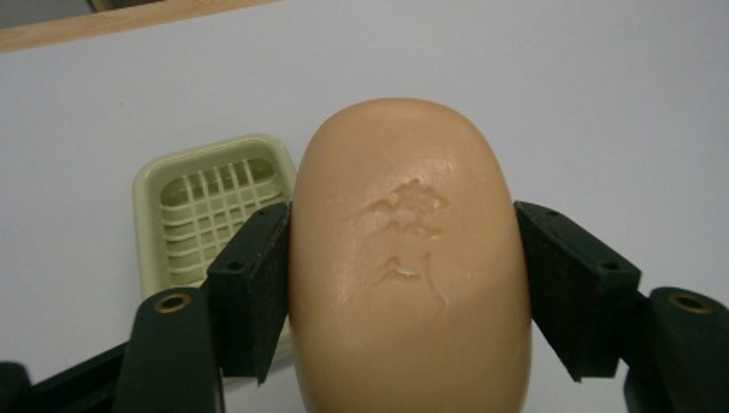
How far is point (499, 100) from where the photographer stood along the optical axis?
0.960 feet

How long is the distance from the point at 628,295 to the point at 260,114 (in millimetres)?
252

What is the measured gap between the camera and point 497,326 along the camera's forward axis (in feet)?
0.25

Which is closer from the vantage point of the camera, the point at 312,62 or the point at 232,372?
the point at 232,372

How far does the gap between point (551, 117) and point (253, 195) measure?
0.748 feet

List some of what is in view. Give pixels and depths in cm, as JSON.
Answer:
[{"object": "cream soap dish", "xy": [184, 214], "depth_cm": 20.7}, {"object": "peach soap bar", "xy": [410, 258], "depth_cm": 7.7}]

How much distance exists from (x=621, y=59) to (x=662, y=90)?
1.74 inches

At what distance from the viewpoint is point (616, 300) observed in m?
0.07

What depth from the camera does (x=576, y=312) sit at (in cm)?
7.2

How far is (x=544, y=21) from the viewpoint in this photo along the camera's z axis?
1.158ft

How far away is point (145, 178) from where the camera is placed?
0.20 m

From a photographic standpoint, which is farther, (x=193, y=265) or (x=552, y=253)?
(x=193, y=265)

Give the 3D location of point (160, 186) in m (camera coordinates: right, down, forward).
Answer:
(-0.113, -0.011, 0.206)

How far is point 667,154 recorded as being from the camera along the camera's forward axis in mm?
274

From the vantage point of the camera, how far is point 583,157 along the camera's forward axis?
0.27m

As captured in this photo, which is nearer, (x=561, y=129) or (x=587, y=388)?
(x=587, y=388)

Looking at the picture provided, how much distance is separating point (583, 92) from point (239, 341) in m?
0.33

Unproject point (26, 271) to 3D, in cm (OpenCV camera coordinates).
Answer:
(-18.4, 3.5, 20.2)
